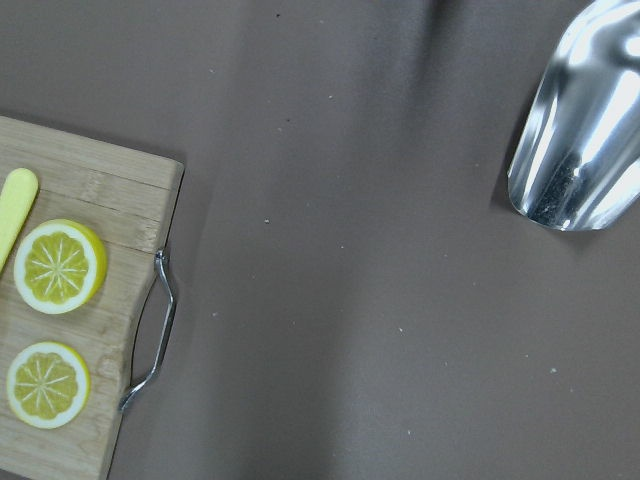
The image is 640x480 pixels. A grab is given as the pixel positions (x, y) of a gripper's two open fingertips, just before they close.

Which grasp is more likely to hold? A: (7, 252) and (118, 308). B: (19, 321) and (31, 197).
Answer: A

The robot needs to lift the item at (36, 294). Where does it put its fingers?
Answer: [[62, 204], [73, 327]]

